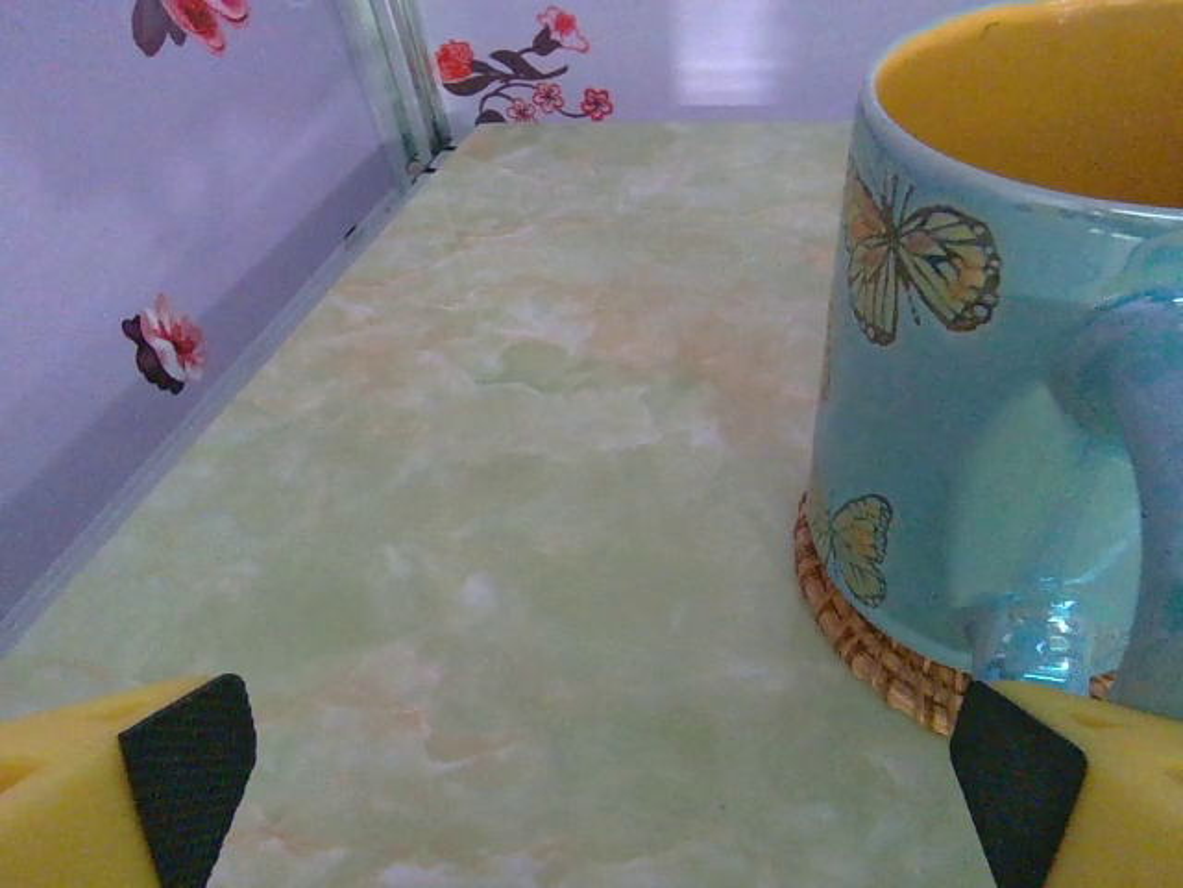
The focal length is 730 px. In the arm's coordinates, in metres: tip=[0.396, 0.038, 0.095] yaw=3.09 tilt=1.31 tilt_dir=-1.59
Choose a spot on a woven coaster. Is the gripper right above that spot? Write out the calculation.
Woven coaster: at (869, 639)
Spot straight below the gripper: (643, 863)
Offset right in the picture ≈ 0.057 m
Offset up in the picture ≈ 0.047 m
Picture right, in the arm's axes = (cos(yaw), sin(yaw)) = (cos(3.09), sin(3.09)) = (-0.999, 0.052)
Picture up, in the arm's axes = (-sin(yaw), cos(yaw)) = (-0.052, -0.999)
Move = offset right × picture right + offset up × picture up = 0.057 × (-0.999, 0.052) + 0.047 × (-0.052, -0.999) = (-0.059, -0.044) m
New position = tip + move = (0.396, 0.038) + (-0.059, -0.044) = (0.337, -0.006) m
Length of the move = √((-0.059)² + (-0.044)²) = 0.074 m
Lined up (within 0.02 m)? 0.074 ≥ 0.02, so no
